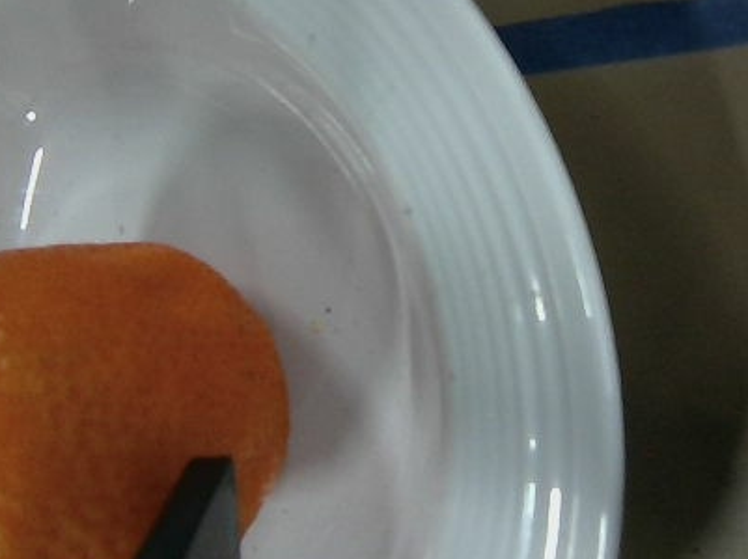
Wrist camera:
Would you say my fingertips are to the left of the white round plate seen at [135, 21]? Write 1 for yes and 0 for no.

0

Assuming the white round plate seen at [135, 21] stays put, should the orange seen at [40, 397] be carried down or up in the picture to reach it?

up

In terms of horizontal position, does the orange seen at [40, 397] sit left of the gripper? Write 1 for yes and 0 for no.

1

